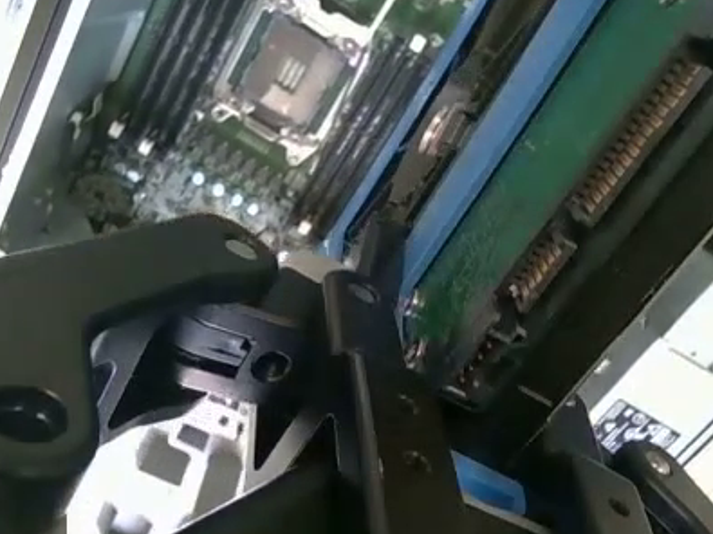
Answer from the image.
The estimated depth of the spot at (488, 177) from the camera is 13 centimetres.
The estimated depth of the spot at (396, 89) from the camera is 48 centimetres.
The estimated depth of the spot at (343, 285) from the camera is 12 centimetres.
The estimated depth of the spot at (139, 294) from the camera is 9 centimetres.
The estimated depth of the spot at (535, 491) from the camera is 11 centimetres.
The estimated depth of the spot at (201, 336) from the camera is 10 centimetres.
As far as I can tell, the spot at (298, 314) is 12 centimetres from the camera.
